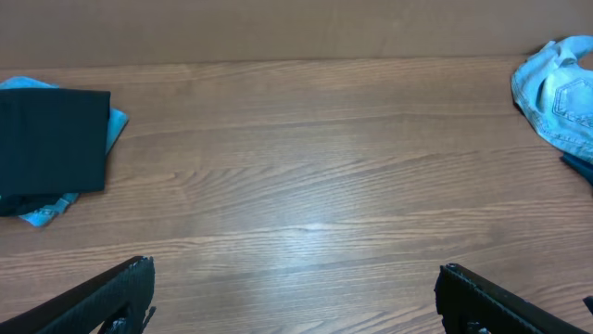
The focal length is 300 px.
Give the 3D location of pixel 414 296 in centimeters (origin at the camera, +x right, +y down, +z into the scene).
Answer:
(20.8, 22.9, 53.2)

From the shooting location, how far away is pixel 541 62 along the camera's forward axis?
2.362 ft

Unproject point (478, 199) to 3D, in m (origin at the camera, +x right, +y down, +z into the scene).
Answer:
(0.371, 0.066, 0.614)

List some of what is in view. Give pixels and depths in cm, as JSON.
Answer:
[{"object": "folded black garment", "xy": [51, 139], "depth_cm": 48.2}]

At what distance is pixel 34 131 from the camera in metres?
0.477

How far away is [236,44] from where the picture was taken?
2.053ft

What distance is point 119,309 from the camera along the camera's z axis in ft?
0.262

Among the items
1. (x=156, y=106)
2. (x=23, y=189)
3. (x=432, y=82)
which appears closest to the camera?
(x=23, y=189)

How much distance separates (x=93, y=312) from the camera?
6.9 centimetres

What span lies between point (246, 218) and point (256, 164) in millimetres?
107

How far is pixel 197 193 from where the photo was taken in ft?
1.822

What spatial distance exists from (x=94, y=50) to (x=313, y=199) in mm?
524

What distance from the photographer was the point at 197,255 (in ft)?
1.697

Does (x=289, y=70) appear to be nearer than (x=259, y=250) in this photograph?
No

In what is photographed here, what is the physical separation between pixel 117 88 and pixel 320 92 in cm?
42.5

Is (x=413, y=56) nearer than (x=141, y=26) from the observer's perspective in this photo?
No

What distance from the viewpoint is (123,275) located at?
0.262 ft

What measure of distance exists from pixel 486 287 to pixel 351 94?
2.086 feet
